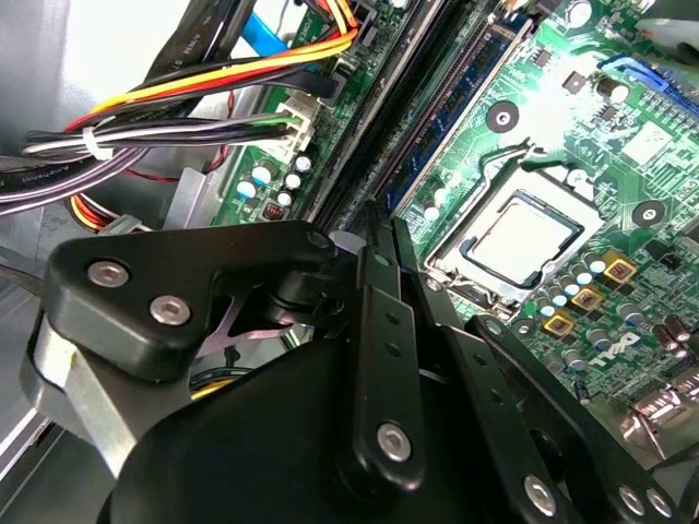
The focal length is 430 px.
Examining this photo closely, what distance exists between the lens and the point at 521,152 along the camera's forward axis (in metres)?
0.164

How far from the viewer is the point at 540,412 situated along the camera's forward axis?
105 mm

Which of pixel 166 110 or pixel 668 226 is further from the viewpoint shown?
pixel 668 226

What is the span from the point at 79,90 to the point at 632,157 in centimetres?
23.1

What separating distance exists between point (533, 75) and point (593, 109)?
2.6 centimetres

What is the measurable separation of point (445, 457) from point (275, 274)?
5.6 centimetres

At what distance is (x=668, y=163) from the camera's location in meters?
0.163

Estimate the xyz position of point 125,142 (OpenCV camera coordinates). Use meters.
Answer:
(-0.063, -0.033, 0.121)

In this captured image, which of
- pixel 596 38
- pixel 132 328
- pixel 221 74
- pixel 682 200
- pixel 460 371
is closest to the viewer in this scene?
pixel 132 328

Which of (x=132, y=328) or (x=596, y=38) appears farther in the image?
(x=596, y=38)

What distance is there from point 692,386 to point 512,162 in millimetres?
155

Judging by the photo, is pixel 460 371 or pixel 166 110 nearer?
pixel 460 371

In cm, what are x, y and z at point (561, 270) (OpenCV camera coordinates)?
(9.4, 0.5, 18.9)

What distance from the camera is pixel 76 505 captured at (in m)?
0.197

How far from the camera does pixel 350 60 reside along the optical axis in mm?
150

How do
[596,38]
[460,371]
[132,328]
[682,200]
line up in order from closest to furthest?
1. [132,328]
2. [460,371]
3. [596,38]
4. [682,200]

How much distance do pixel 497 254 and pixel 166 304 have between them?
0.147 meters

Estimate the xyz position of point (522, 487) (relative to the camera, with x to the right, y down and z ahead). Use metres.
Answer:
(0.028, 0.036, 0.068)

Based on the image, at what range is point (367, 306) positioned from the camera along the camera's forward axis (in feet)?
0.320

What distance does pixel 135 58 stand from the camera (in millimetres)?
179

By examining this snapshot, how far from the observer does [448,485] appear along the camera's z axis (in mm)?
71

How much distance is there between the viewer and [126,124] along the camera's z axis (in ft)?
0.395

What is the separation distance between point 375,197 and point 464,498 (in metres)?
0.127
